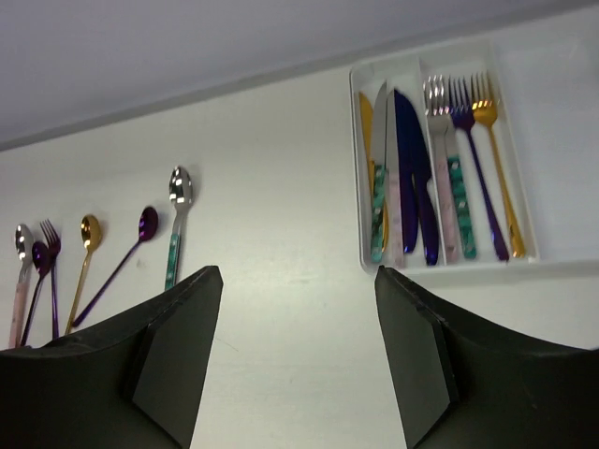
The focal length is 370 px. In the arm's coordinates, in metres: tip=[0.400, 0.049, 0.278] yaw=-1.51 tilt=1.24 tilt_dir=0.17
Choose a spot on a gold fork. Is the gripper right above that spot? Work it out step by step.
Gold fork: at (485, 103)
Spot straight below the gripper: (378, 330)
Offset right in the picture: about 0.141 m
Offset up in the picture: about 0.242 m
Picture right, in the arm's axes = (cos(yaw), sin(yaw)) = (cos(-1.51), sin(-1.51)) = (0.061, -0.998)
Picture up, in the arm's axes = (-sin(yaw), cos(yaw)) = (0.998, 0.061)
Move = offset right * picture right + offset up * picture up = 0.141 * (0.061, -0.998) + 0.242 * (0.998, 0.061) = (0.250, -0.126) m
Target = tip + move = (0.400, 0.049) + (0.250, -0.126) = (0.650, -0.077) m
Distance to move = sqrt(0.250^2 + (-0.126)^2) = 0.280 m
Lined up (within 0.02 m)? 0.280 >= 0.02, so no
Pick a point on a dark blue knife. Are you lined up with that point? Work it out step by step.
Dark blue knife: at (415, 159)
Spot straight below the gripper: (378, 330)
Offset right in the picture: about 0.057 m
Offset up in the picture: about 0.186 m
Picture right, in the arm's axes = (cos(yaw), sin(yaw)) = (cos(-1.51), sin(-1.51)) = (0.061, -0.998)
Picture up, in the arm's axes = (-sin(yaw), cos(yaw)) = (0.998, 0.061)
Move = offset right * picture right + offset up * picture up = 0.057 * (0.061, -0.998) + 0.186 * (0.998, 0.061) = (0.189, -0.046) m
Target = tip + move = (0.400, 0.049) + (0.189, -0.046) = (0.589, 0.003) m
Distance to move = sqrt(0.189^2 + (-0.046)^2) = 0.195 m
Lined up (within 0.02 m)? 0.195 >= 0.02, so no
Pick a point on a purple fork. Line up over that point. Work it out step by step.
Purple fork: at (460, 105)
Spot straight below the gripper: (378, 330)
Offset right in the picture: about 0.115 m
Offset up in the picture: about 0.243 m
Picture right, in the arm's axes = (cos(yaw), sin(yaw)) = (cos(-1.51), sin(-1.51)) = (0.061, -0.998)
Picture up, in the arm's axes = (-sin(yaw), cos(yaw)) = (0.998, 0.061)
Move = offset right * picture right + offset up * picture up = 0.115 * (0.061, -0.998) + 0.243 * (0.998, 0.061) = (0.250, -0.100) m
Target = tip + move = (0.400, 0.049) + (0.250, -0.100) = (0.650, -0.051) m
Distance to move = sqrt(0.250^2 + (-0.100)^2) = 0.269 m
Already lined up (within 0.02 m)? 0.269 >= 0.02, so no
